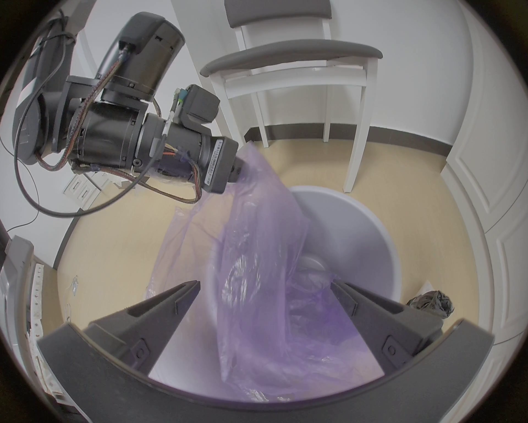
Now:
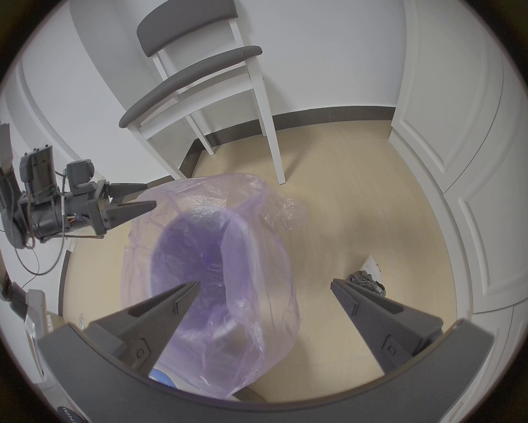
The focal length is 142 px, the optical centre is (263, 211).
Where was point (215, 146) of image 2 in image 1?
[270, 140]
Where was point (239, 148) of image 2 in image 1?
[298, 147]
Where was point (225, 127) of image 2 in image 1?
[286, 123]
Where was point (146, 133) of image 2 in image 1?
[230, 92]
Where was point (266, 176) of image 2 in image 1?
[329, 181]
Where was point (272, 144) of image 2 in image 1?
[358, 147]
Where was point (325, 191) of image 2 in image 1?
[388, 209]
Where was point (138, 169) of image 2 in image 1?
hidden
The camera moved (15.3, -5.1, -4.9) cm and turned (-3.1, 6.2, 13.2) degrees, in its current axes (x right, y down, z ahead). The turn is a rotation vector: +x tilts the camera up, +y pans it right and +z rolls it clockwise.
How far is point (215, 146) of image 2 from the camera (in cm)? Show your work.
In image 1: (270, 140)
Lens distortion: too large to triangulate
Depth ≈ 82.1 cm
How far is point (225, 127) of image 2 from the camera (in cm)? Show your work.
In image 1: (286, 123)
Lens distortion: too large to triangulate
Depth ≈ 72.1 cm
